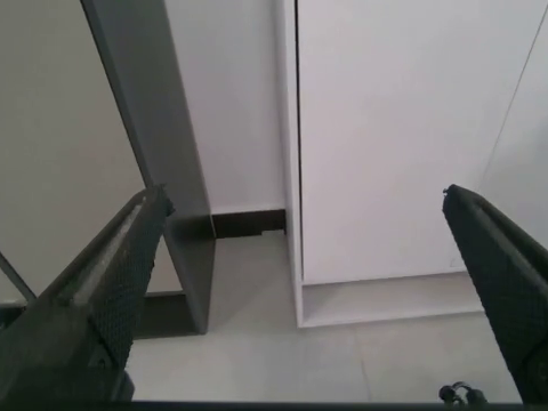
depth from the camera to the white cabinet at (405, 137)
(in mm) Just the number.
407

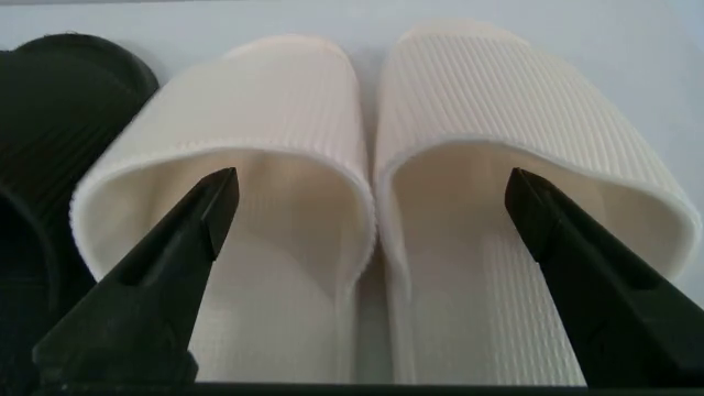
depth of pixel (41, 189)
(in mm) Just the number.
117

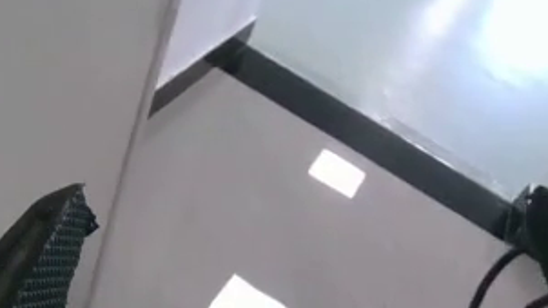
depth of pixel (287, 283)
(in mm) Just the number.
1080

